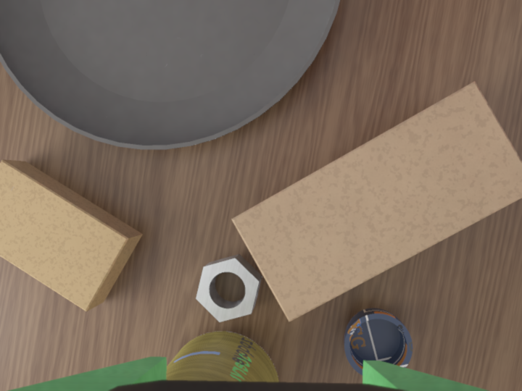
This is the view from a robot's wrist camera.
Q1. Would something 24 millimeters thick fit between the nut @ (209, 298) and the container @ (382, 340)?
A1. Yes

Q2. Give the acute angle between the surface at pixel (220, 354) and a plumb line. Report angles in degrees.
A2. 0 deg

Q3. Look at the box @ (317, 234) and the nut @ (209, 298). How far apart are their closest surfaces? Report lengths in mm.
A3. 12 millimeters

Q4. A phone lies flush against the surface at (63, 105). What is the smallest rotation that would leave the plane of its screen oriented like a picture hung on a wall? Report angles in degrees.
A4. 57 deg

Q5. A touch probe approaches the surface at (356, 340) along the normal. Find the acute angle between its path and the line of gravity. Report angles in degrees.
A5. 0 deg

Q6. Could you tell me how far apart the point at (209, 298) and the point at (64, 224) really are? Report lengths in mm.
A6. 91 millimeters

